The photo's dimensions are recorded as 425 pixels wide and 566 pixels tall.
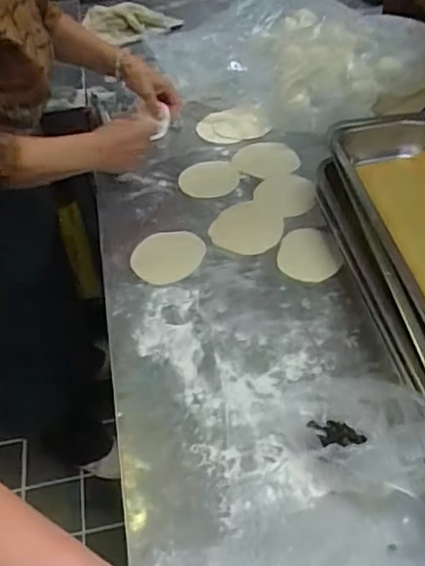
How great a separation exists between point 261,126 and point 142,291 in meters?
0.422

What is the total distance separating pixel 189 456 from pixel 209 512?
0.070 metres

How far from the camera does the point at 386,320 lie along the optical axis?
786 mm

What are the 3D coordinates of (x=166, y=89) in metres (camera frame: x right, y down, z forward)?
(-0.084, -0.354, 1.107)

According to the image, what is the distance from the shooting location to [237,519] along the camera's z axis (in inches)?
23.82

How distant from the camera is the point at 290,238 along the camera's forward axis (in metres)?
0.883

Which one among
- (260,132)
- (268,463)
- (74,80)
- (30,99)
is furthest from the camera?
(74,80)

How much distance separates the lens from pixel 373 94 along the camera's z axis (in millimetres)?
1095

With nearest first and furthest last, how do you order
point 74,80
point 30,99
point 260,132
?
point 30,99, point 260,132, point 74,80

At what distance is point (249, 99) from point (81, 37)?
315mm

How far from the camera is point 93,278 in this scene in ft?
5.306

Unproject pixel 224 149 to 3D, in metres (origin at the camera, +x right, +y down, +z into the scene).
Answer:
(0.022, -0.237, 1.066)

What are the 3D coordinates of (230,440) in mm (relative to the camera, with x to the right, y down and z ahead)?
(20, 180, 668)

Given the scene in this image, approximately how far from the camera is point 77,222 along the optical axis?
1467mm

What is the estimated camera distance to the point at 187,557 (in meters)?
0.581

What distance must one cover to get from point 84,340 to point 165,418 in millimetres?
876

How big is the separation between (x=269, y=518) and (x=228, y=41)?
35.15 inches

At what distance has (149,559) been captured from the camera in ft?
1.901

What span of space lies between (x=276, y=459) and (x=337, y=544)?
0.109 m

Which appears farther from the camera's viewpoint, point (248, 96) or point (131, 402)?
point (248, 96)

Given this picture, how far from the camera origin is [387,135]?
832mm

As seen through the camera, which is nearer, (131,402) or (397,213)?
(131,402)

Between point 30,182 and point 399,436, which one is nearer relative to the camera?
point 399,436
